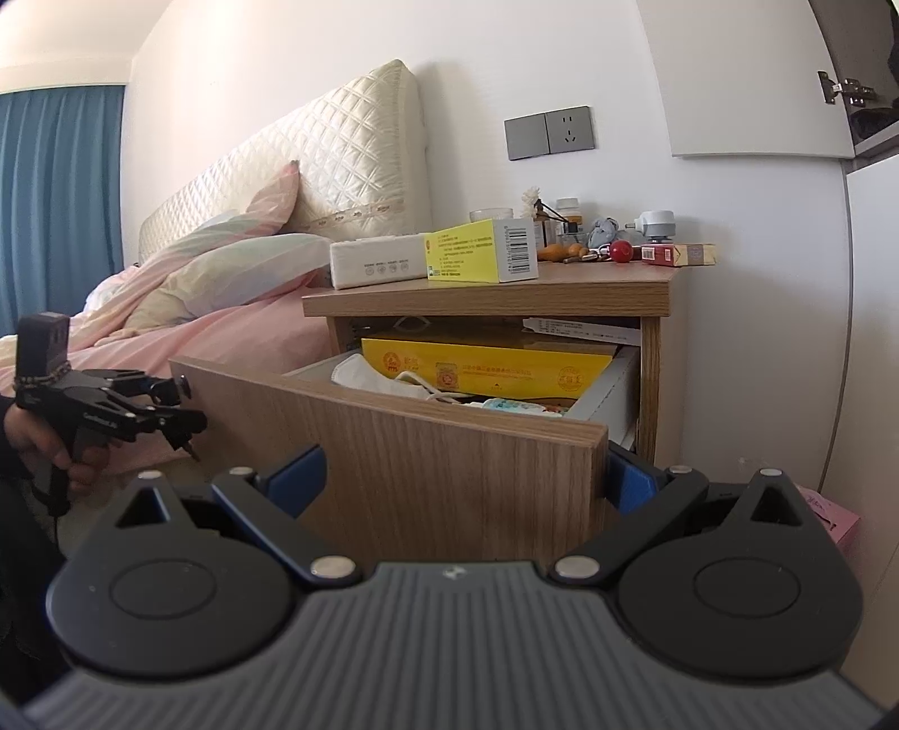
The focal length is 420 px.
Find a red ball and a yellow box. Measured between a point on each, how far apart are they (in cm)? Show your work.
Red ball: at (622, 252), depth ≈ 47.8 cm
Yellow box: at (504, 363), depth ≈ 38.4 cm
Difference in the image plane ≈ 20.8 cm
Depth difference = 47.8 - 38.4 = 9.4 cm
Total distance = √(difference in the image plane² + depth difference²) = √(20.8² + 9.4²) = 22.8 cm
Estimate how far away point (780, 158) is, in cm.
47.9
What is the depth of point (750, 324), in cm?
58.8
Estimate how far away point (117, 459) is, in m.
0.31
